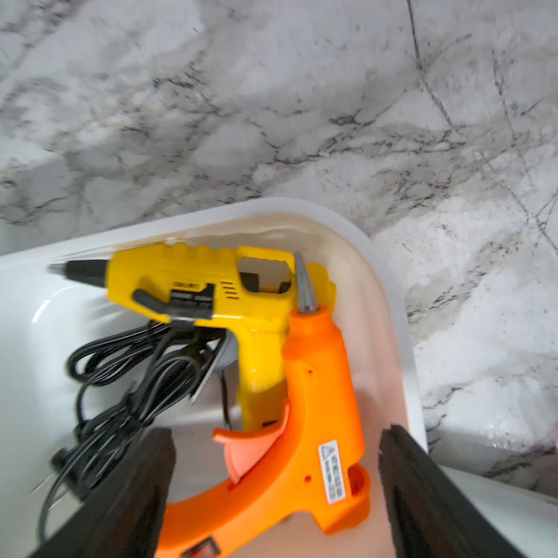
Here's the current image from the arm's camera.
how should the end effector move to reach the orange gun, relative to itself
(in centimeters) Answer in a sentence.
The fingertips need to go 0.7 cm right, 4.4 cm down and 2.2 cm forward.
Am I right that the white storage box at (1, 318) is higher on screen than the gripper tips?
Yes.
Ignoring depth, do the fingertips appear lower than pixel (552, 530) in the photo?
No.
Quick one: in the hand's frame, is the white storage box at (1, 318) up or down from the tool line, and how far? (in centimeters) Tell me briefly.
You'd move 2.9 cm down.
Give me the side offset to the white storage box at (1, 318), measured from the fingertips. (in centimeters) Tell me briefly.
Roughly 18.1 cm left.
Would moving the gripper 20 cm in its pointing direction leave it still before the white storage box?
No
